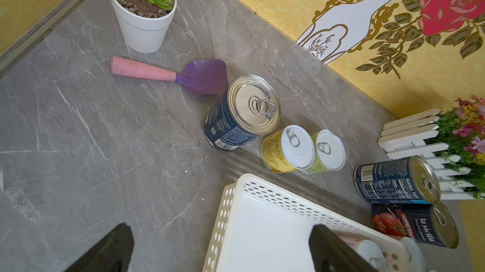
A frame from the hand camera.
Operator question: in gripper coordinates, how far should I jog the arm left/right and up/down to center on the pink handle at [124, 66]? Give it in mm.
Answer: Left: 142 mm, up: 38 mm
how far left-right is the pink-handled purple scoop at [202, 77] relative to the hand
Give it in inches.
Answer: Left: 1.1 in
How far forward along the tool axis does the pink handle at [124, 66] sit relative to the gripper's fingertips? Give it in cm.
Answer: 23.2 cm
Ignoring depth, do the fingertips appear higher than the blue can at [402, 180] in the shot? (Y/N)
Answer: N
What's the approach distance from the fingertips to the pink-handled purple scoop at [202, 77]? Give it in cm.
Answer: 29.8 cm
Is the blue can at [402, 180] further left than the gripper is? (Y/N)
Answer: N
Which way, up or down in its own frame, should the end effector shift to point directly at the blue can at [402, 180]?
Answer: Down
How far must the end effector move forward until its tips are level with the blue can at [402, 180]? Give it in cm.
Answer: 21.6 cm
